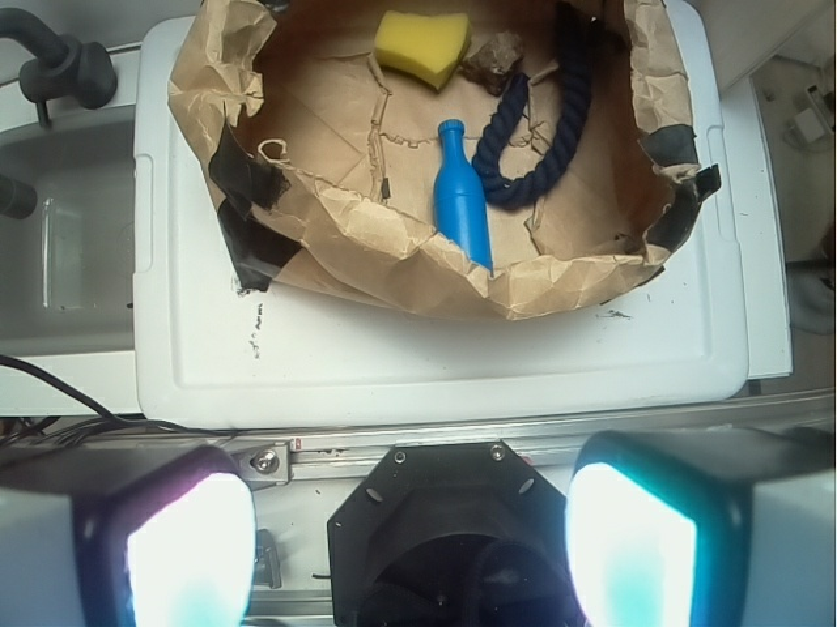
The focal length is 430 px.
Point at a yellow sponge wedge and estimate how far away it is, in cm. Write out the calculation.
Pixel: (423, 46)
Edge pixels: (381, 21), (461, 56)
Span in pixels = √((461 − 381)² + (56 − 21)²) = 87 px
True span ≈ 5.7 cm
Distance from the camera = focal length × true span / span in pixels = 430 × 5.7 / 87 = 28.2 cm
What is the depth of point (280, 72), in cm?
28.8
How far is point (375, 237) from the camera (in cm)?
18.4
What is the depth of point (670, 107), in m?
0.186
